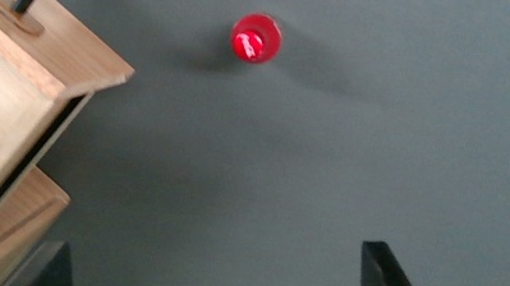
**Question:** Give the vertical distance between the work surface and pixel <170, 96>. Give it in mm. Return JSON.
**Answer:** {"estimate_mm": 0}

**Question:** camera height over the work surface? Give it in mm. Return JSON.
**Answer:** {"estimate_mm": 623}

